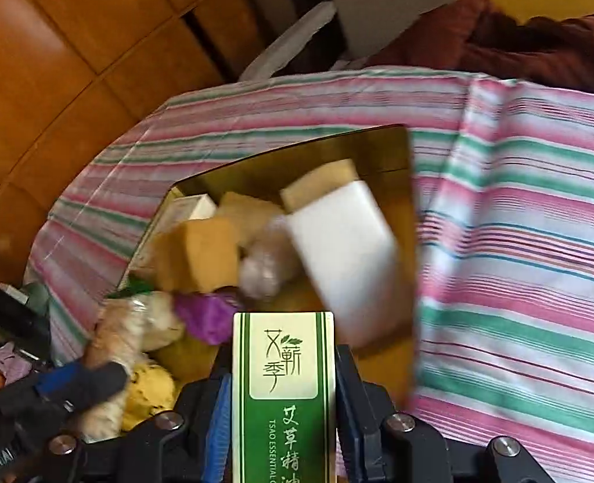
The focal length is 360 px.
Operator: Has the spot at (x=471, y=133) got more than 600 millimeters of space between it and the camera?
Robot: No.
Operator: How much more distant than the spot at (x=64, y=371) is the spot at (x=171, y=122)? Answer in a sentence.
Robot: Subtracting the depth of the spot at (x=64, y=371) from that of the spot at (x=171, y=122) gives 519 millimeters.
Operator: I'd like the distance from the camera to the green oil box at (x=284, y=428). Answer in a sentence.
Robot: The distance between the lens and the green oil box at (x=284, y=428) is 93 millimeters.
